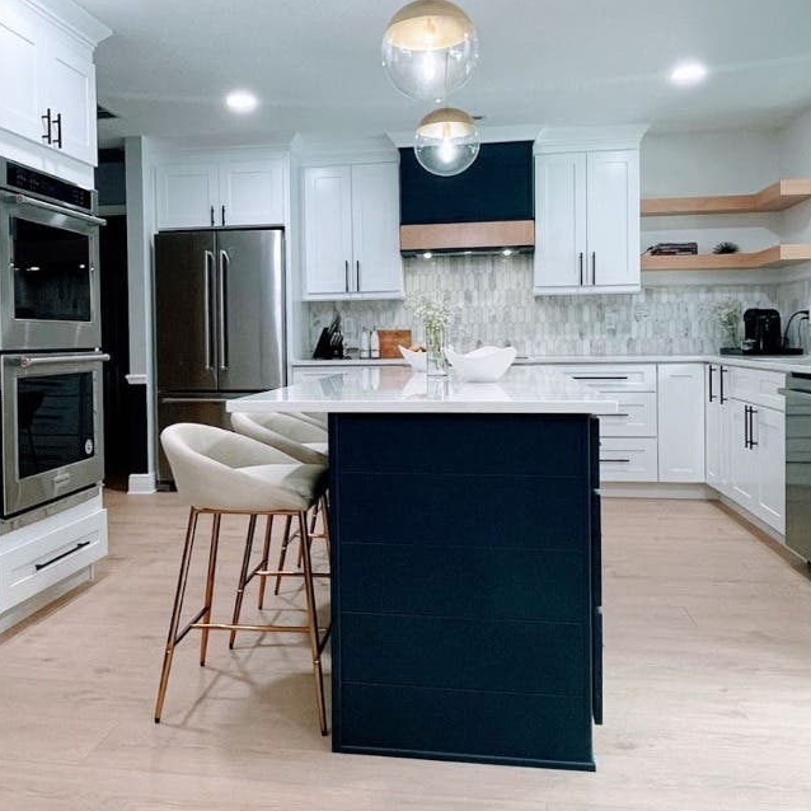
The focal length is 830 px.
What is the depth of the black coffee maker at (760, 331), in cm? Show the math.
Opposite edges: (762, 308), (762, 356)
Real size ≈ 31.1 cm
Apparent size = 356 - 308 = 48 px
Distance = focal length · real size / apparent size = 830 · 31.1 / 48 = 537.8 cm
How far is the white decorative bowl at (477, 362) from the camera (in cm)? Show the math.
Opposite edges: (448, 364), (516, 355)
Real size ≈ 22.4 cm
Apparent size = √((516 - 448)² + (364 - 355)²) = 69 px
Distance = focal length · real size / apparent size = 830 · 22.4 / 69 = 269.4 cm
